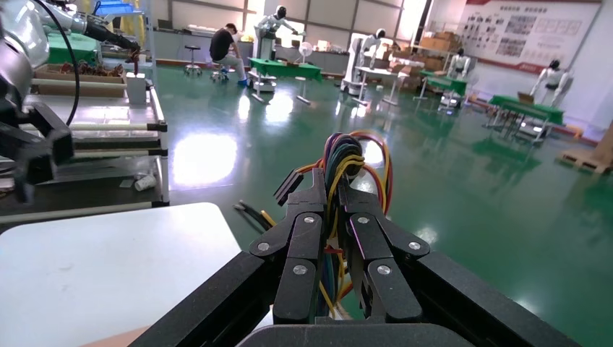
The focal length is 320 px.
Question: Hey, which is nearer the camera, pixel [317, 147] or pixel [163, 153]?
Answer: Pixel [163, 153].

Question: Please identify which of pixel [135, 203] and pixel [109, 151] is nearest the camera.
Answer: Pixel [109, 151].

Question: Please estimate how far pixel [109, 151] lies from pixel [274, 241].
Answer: 1.42 m.

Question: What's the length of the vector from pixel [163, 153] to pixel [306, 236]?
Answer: 1.45 m.

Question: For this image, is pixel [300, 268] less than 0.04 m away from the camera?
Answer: Nope.

